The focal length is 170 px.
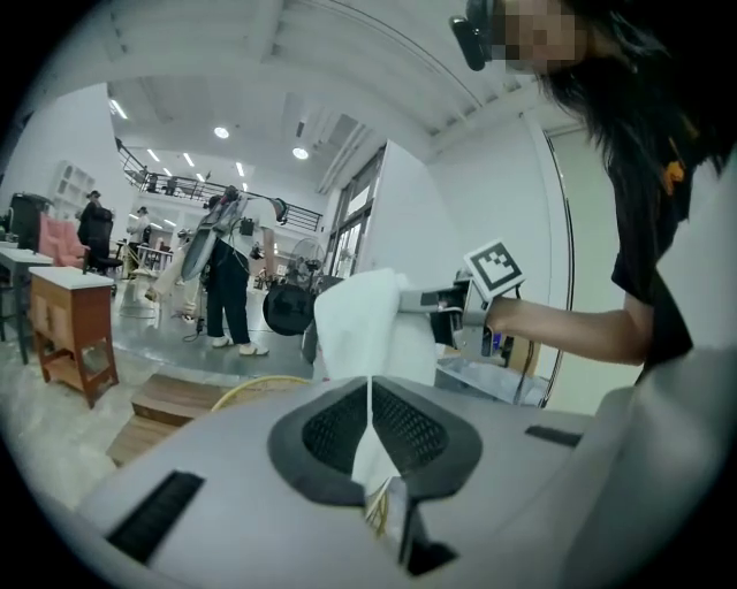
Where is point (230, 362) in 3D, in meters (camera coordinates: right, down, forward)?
(-1.114, 0.569, 1.131)

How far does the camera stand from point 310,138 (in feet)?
13.60

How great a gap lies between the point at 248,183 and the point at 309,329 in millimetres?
6340

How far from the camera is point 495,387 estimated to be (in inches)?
27.43

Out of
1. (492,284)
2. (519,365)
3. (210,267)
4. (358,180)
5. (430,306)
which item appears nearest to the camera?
(492,284)

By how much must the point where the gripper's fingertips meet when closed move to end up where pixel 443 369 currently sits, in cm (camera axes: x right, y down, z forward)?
(27.7, 24.5, 49.8)

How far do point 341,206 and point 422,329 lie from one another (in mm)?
6439

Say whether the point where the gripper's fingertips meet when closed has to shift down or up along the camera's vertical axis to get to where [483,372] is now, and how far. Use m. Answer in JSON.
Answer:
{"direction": "down", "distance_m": 0.368}

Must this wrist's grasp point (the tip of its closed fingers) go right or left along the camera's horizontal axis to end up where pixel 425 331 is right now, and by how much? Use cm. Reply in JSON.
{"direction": "right", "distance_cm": 7.8}

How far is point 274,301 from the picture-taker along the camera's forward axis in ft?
4.44

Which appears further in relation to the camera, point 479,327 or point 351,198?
point 351,198

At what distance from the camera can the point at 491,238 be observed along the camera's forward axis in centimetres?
102.6

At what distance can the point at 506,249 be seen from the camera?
0.622ft

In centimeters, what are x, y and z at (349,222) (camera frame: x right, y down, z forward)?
(-52.3, -183.0, 436.5)

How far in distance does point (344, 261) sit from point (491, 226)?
55.64 inches

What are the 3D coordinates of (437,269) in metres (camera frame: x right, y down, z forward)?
(0.568, -0.191, 1.409)

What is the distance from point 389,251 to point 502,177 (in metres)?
1.39

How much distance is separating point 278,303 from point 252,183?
6.17 meters

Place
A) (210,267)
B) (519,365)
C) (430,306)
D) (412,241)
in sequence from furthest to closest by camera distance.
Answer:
1. (412,241)
2. (210,267)
3. (519,365)
4. (430,306)

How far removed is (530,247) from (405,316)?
1.08m

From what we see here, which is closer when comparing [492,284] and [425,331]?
[492,284]

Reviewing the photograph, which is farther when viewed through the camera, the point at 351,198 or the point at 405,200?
the point at 351,198

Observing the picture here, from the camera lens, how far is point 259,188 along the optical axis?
500.1cm

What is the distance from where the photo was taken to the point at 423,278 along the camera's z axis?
152.6 cm

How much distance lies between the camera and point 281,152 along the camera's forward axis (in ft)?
15.46

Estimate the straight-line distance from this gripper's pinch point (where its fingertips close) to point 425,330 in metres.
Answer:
0.17

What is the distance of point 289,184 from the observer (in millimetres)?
5439
